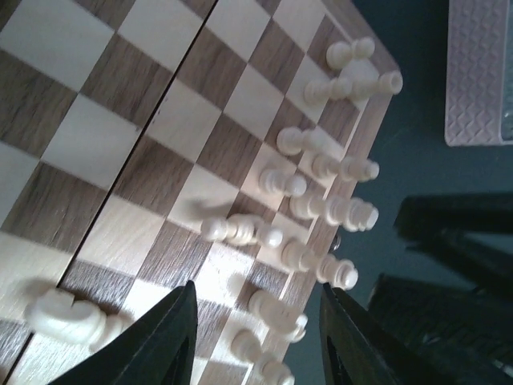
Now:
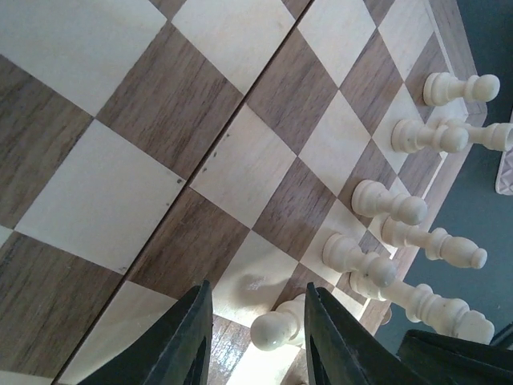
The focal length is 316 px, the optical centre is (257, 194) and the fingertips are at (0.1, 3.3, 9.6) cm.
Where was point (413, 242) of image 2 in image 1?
[333, 172]
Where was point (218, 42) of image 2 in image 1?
[150, 41]
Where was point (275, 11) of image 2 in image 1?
[187, 17]
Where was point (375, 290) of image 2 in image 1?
[306, 208]
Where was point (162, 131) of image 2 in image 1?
[121, 98]
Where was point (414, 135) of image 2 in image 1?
[316, 91]
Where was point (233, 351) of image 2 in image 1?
[197, 254]
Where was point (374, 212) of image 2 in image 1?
[294, 151]
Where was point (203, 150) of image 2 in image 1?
[151, 109]
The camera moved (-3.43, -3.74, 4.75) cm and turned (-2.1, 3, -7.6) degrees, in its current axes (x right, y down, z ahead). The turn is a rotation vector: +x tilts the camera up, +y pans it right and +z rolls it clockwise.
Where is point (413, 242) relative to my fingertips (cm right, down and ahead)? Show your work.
Match in image 1: (333, 172)
Lens distortion: small
Corrected for the turn = (333, 172) rotated by (2.1, -3, 7.6) degrees = (319, 170)
Parallax in x = 319 - 413 = -94 px
Pixels from centre = 319 - 257 = 62 px
Depth = (focal length × move right - pixels from centre × move ahead) / parallax = (316 × (-3.43) - 62 × 4.75) / (-94) = (-1083.88 - 294.5) / (-94) = -1378.38 / (-94) = 14.7 cm
Right of the camera = (x - centre x) × depth / focal length = (413 - 257) × 14.7 / 316 = 7.3 cm
Down from the camera = (y - centre y) × depth / focal length = (242 - 194) × 14.7 / 316 = 2.2 cm
From the fingertips = (right, down, depth) - fingertips = (7.3, 2.2, 14.7) - (0.1, 3.3, 9.6) = (7.2, -1.1, 5.1) cm
Is that point where the fingertips would close? no
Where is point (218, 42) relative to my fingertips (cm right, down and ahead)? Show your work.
Match in image 1: (150, 41)
Lens distortion: small
Corrected for the turn = (150, 41) rotated by (2.1, -3, 7.6) degrees = (152, 9)
Parallax in x = 152 - 218 = -66 px
Pixels from centre = 152 - 257 = -105 px
Depth = (focal length × move right - pixels from centre × move ahead) / parallax = (316 × (-3.43) - (-105) × 4.75) / (-66) = (-1083.88 - (-498.75)) / (-66) = -585.13 / (-66) = 8.9 cm
Right of the camera = (x - centre x) × depth / focal length = (218 - 257) × 8.9 / 316 = -1.1 cm
Down from the camera = (y - centre y) × depth / focal length = (42 - 194) × 8.9 / 316 = -4.3 cm
From the fingertips = (right, down, depth) - fingertips = (-1.1, -4.3, 8.9) - (0.1, 3.3, 9.6) = (-1.2, -7.6, -0.7) cm
Is that point where the fingertips would close? no
